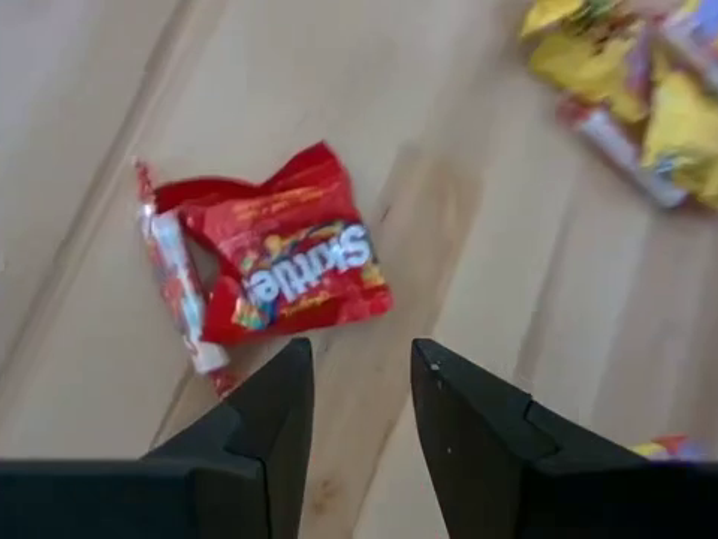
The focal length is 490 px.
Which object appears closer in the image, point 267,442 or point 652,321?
point 267,442

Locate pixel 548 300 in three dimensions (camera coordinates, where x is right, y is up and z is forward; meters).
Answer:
(0.086, -0.014, 0.228)

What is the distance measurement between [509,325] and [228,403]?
0.171 m

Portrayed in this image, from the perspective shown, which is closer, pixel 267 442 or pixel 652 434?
pixel 267 442

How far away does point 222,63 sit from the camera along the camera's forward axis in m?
0.184

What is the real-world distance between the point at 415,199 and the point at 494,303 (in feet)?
0.189

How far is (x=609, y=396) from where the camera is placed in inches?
9.28

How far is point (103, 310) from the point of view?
16.3 cm

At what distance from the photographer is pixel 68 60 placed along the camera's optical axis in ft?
0.540

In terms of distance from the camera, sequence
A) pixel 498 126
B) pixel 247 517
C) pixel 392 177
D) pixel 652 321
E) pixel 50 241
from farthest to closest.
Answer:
pixel 652 321, pixel 498 126, pixel 392 177, pixel 50 241, pixel 247 517

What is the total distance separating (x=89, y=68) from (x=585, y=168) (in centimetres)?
22.0

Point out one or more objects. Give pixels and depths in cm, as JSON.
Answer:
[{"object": "thin pinkish stick", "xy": [174, 285], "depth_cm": 16.2}]

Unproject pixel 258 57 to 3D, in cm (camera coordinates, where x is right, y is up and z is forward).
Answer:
(-4.0, 8.4, 18.9)

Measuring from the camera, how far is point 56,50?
164mm

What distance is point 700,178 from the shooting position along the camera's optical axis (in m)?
0.243

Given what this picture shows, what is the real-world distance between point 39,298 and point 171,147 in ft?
0.231

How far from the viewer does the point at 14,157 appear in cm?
15.7

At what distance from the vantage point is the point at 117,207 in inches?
6.58
